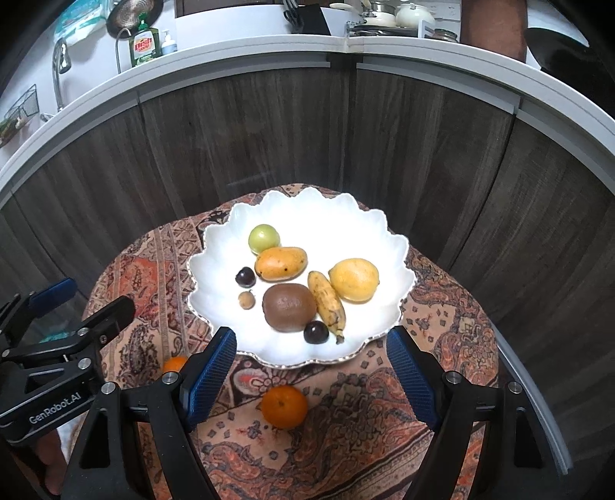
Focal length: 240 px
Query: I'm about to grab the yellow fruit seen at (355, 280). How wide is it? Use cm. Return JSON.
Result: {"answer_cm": 6}
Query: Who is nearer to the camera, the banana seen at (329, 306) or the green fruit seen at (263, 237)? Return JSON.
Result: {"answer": "banana"}
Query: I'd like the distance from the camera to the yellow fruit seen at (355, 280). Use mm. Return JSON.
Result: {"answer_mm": 274}
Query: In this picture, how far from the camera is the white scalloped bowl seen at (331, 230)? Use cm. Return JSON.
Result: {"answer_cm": 37}
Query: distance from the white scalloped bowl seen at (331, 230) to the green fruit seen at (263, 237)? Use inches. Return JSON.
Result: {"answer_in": 4}
